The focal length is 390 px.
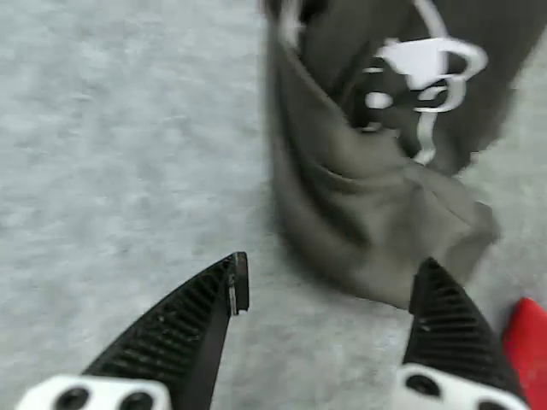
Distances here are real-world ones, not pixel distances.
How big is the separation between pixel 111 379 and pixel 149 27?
0.679ft

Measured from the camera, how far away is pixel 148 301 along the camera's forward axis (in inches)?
7.99

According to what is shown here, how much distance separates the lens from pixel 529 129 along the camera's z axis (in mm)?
305

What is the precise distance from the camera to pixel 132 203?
20.7cm

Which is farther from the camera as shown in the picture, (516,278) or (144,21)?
(516,278)

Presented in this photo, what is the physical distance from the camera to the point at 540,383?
0.24m

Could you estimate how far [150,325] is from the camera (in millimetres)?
94

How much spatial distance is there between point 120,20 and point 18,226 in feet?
0.42

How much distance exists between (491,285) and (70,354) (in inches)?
10.61

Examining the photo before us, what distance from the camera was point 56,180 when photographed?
198mm

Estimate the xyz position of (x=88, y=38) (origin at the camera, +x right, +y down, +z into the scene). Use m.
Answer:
(-0.097, -0.090, 0.217)

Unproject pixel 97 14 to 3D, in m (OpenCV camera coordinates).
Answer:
(-0.093, -0.105, 0.220)

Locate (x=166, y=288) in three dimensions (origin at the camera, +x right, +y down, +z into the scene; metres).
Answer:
(-0.051, 0.046, 0.206)

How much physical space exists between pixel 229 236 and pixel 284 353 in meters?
0.07

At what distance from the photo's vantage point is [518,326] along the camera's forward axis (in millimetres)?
251

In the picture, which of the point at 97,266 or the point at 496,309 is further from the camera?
the point at 496,309

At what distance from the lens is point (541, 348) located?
0.24 m

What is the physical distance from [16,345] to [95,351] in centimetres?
3.6

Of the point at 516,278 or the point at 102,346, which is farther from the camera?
the point at 516,278

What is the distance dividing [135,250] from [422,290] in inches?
5.83

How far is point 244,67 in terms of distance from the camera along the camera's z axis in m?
0.24
